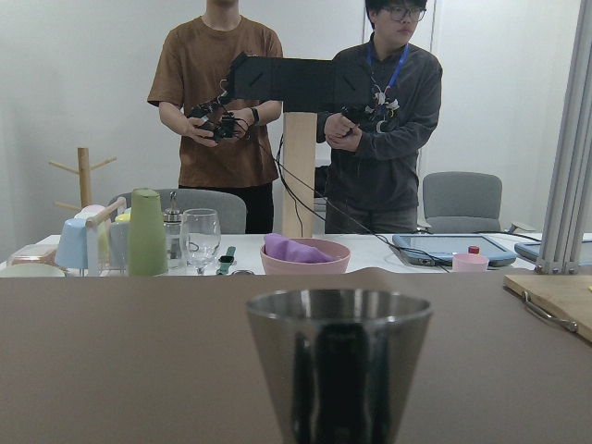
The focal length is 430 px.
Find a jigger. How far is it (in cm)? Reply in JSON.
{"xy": [338, 351], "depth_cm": 19.6}
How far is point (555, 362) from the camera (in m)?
0.489
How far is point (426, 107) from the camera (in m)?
1.530
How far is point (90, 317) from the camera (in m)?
0.564
